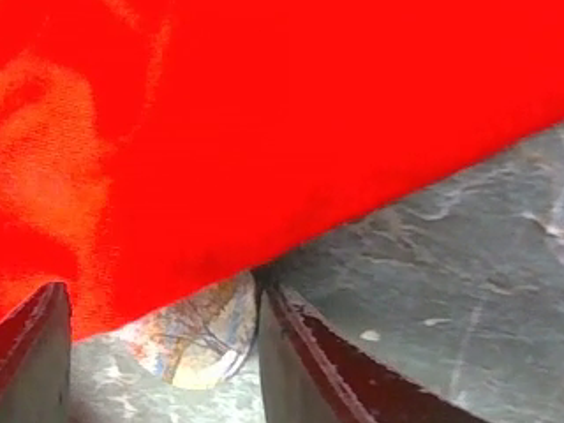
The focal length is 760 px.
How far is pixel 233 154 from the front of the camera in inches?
5.69

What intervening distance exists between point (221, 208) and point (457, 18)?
0.178 feet

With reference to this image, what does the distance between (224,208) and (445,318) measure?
4.5 cm

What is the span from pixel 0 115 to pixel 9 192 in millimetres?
18

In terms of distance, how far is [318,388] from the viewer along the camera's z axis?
0.094m

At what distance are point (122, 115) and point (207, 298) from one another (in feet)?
0.135

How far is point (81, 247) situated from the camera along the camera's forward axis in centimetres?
16.1

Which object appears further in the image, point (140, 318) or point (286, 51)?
point (140, 318)

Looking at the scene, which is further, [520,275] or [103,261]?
[103,261]

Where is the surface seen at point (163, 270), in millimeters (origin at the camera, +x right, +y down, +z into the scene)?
(-25, 12, 157)

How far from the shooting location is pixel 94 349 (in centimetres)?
18.0

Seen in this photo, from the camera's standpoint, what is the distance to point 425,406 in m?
0.089

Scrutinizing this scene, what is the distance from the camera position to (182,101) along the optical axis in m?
0.144

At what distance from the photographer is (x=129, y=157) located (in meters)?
0.151

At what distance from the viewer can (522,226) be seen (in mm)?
131

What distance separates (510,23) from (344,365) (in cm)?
6.0

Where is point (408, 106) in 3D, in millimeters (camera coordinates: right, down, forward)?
(21, -18, 133)

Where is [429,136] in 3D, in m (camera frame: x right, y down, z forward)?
(0.024, -0.013, 0.133)

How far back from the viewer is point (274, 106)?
0.140m

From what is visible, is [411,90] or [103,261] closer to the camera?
[411,90]
